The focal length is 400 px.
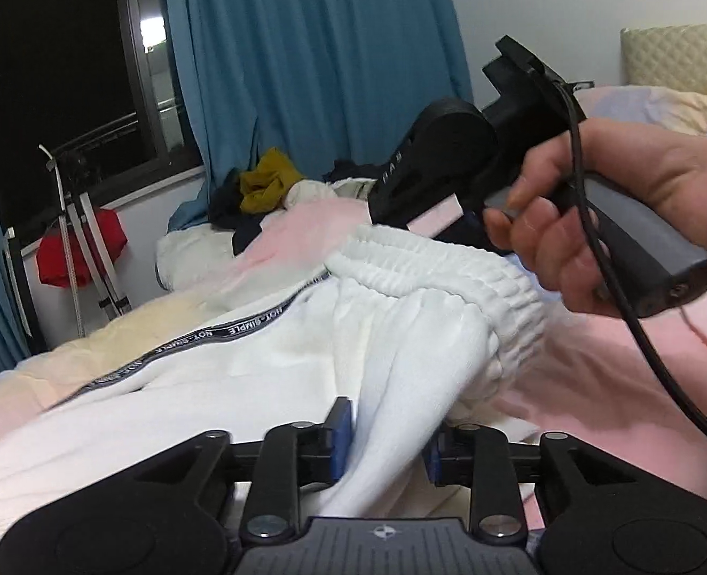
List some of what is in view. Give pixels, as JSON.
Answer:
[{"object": "pastel bedspread", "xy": [622, 386]}]

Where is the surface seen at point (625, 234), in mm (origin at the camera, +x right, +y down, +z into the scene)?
(117, -25, 144)

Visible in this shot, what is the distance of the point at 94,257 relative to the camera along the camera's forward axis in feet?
4.401

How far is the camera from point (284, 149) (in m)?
1.767

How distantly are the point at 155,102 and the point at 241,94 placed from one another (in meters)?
0.477

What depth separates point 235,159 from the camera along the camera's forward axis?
1582 mm

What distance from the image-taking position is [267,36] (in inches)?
60.68

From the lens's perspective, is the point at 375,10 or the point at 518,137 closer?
the point at 518,137

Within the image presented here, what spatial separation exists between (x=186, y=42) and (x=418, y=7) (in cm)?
127.0

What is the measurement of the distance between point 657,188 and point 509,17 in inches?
79.97

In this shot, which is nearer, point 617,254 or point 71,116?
point 617,254

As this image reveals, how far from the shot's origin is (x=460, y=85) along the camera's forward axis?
2045 mm

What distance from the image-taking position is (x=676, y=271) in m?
0.121

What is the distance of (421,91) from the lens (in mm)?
1978

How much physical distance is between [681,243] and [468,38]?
229.5 cm

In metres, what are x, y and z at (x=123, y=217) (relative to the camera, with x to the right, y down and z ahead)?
(-1.010, -0.320, 1.532)

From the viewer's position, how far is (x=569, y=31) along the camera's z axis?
4.296 ft
